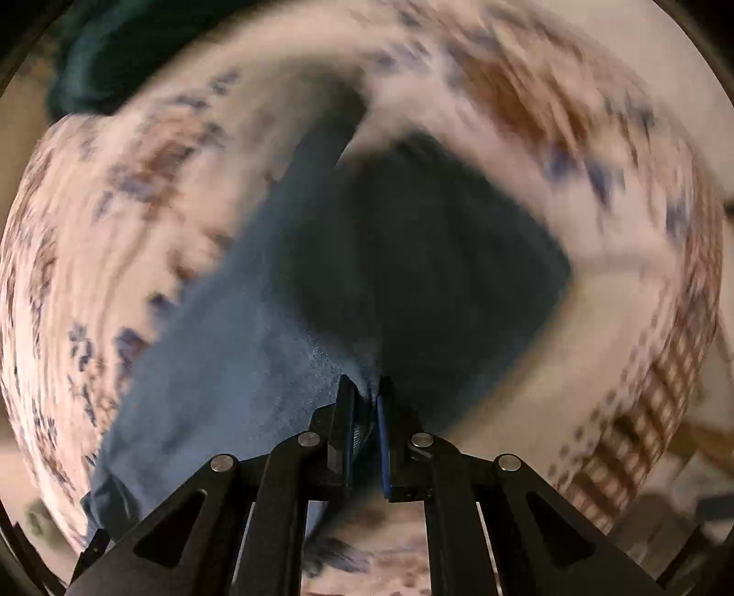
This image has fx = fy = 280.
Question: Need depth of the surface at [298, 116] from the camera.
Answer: Around 204 millimetres.

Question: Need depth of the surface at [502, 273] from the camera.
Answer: Around 165 millimetres.

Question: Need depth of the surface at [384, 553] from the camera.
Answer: Around 180 millimetres.

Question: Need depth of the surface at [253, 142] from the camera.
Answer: Around 208 millimetres.

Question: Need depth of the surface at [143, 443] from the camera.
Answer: Around 199 millimetres.

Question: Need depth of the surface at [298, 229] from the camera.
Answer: Around 182 millimetres.

